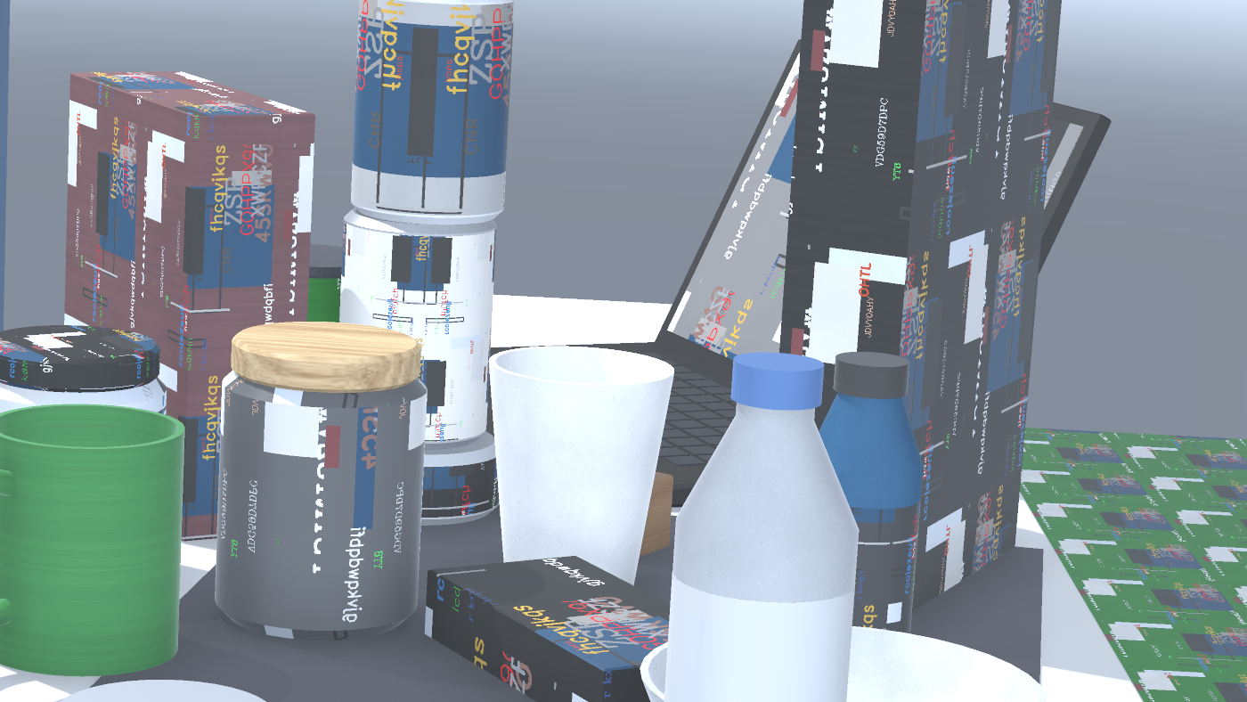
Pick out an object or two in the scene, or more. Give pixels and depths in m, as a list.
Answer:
- box (549,626): 1.269 m
- can (430,307): 1.511 m

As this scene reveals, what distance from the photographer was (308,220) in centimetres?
147.2

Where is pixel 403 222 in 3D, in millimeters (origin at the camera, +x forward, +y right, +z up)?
(1507, -105, 61)

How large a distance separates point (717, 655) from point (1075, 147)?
680 mm

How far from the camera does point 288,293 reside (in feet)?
4.837

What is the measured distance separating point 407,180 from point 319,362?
8.36 inches

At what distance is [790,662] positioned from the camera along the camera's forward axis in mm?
1036

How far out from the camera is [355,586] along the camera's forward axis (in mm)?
1326

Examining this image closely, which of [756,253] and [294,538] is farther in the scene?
[756,253]

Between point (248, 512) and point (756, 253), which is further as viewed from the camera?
point (756, 253)

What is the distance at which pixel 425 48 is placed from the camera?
1.486 meters

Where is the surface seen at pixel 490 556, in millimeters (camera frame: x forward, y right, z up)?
(1479, -62, -96)

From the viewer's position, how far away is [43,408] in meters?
1.313

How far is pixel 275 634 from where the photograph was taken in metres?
1.333

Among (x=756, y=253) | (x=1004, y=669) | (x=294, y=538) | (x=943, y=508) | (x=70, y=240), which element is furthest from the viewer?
(x=756, y=253)

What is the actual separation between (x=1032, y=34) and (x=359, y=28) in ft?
1.043

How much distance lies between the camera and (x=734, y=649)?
40.78 inches

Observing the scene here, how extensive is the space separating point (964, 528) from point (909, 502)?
0.204 meters
